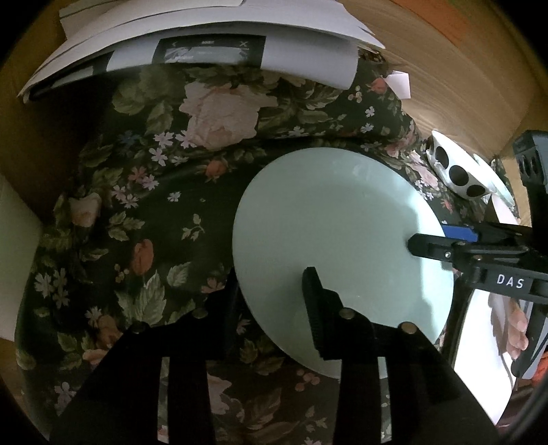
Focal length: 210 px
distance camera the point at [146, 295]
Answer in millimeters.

104

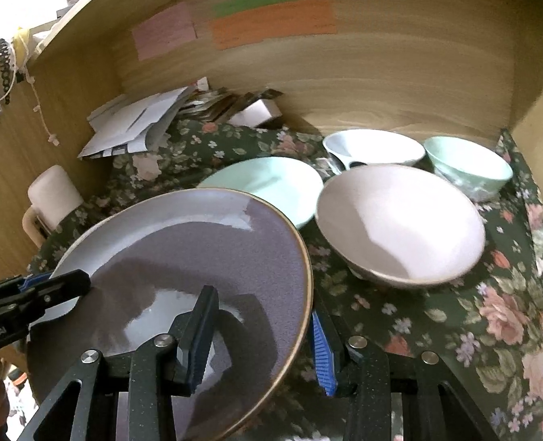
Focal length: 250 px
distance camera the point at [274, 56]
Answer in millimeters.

341

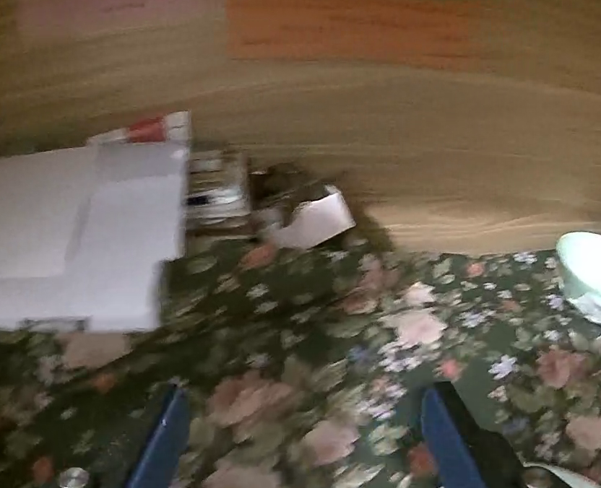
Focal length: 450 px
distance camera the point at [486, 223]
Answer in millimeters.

452

